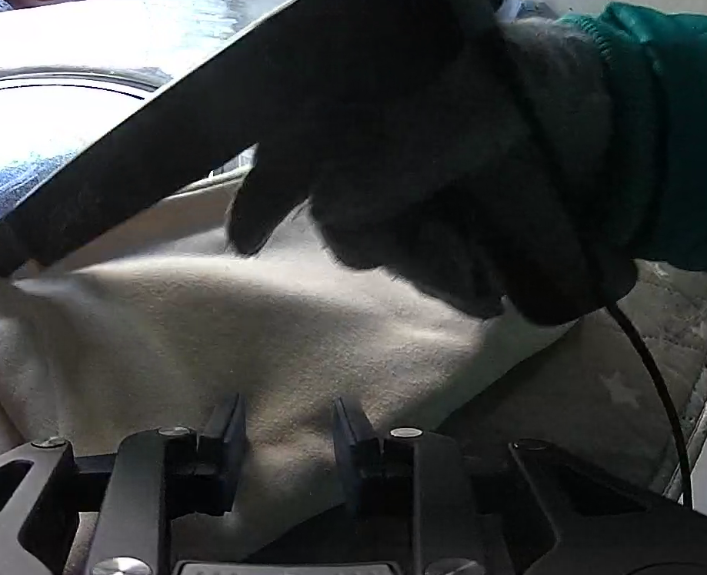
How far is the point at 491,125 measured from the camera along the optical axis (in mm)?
133

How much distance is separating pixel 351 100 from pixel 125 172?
0.167 ft

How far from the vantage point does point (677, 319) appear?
0.31m

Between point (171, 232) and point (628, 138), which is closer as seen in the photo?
point (628, 138)

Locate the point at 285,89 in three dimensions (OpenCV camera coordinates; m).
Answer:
(-0.013, -0.040, 0.111)

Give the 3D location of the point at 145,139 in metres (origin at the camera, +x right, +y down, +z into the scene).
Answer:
(-0.043, -0.031, 0.110)

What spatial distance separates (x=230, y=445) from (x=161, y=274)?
9.5cm

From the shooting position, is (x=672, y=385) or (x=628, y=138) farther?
(x=672, y=385)

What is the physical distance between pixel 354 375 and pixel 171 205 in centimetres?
11.1

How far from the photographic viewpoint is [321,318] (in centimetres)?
19.3

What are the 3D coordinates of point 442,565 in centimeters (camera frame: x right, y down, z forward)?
(1.2, 3.4, 6.4)

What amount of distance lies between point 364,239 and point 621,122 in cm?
8.3

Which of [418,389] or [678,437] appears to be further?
[678,437]

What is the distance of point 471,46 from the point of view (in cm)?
11.6

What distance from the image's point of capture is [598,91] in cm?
14.4

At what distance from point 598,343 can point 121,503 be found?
25.0 centimetres

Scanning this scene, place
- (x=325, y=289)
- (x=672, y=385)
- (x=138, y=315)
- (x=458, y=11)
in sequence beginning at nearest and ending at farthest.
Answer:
(x=458, y=11)
(x=138, y=315)
(x=325, y=289)
(x=672, y=385)

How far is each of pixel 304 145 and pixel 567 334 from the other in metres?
0.19

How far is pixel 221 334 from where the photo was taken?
0.18 m

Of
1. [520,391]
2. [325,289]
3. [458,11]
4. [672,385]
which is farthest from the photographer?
[672,385]

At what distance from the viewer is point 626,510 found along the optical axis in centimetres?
7.7

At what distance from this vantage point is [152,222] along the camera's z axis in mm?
223

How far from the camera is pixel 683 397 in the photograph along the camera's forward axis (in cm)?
25.3
